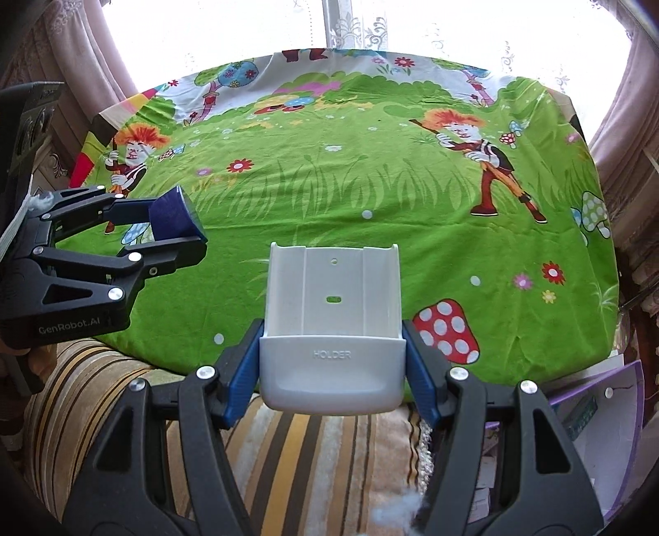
the surface at (322, 399) camera range: 8.8 centimetres.
the surface at (342, 257) camera depth: 12.5 centimetres.
lens-to-surface at (507, 256) distance: 20.9 centimetres.
d(the surface at (281, 41), the surface at (342, 257)): 69.1 centimetres.
deeper object, the surface at (275, 401) vs the surface at (496, 135): The surface at (496, 135).
depth reading for the surface at (187, 407): 5.4 centimetres.
camera depth of the surface at (281, 41): 48.6 centimetres.
Euclidean distance the surface at (322, 399) to the surface at (275, 401): 1.9 centimetres.
